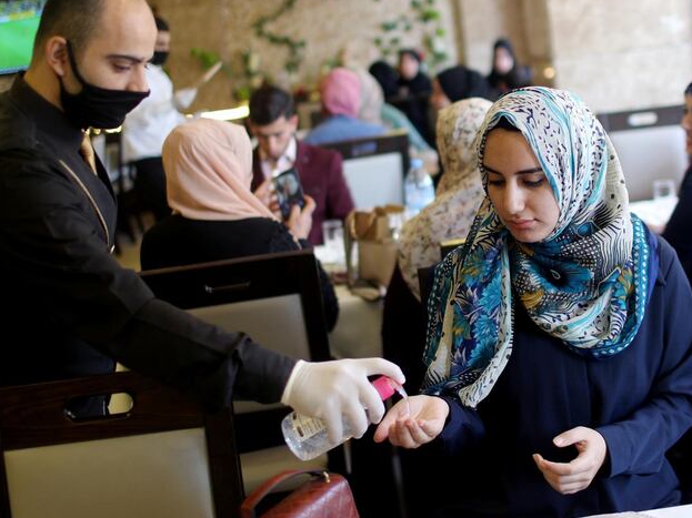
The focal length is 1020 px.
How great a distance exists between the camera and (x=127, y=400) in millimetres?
2330

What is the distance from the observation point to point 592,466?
167cm

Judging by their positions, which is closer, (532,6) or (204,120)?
(204,120)

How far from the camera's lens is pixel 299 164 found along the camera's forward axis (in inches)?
168

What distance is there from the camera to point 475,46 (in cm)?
1058

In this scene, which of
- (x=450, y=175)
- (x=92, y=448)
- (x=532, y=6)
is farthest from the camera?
(x=532, y=6)

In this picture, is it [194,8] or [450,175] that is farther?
[194,8]

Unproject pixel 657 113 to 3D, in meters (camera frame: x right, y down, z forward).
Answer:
(1.34, -0.63, 4.45)

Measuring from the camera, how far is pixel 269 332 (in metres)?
2.36

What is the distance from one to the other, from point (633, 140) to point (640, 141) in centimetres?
3

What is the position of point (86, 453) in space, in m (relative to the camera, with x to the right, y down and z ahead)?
(-0.40, 0.30, 1.57)

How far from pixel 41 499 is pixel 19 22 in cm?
1045

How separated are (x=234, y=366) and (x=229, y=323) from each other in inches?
37.8

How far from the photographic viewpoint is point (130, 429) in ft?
5.18

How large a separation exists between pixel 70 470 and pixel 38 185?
0.45 metres

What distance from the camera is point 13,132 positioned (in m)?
1.55

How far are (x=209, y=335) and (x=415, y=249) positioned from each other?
1222 millimetres

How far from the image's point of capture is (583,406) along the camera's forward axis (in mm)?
1840

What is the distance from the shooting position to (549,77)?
26.4 feet

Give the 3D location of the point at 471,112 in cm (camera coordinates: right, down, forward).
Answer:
(34, -40, 279)

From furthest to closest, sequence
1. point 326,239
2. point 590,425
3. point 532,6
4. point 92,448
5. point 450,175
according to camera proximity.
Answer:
point 532,6 > point 326,239 > point 450,175 > point 590,425 > point 92,448

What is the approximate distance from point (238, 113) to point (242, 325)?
8.53m

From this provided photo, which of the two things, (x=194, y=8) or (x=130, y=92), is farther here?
(x=194, y=8)
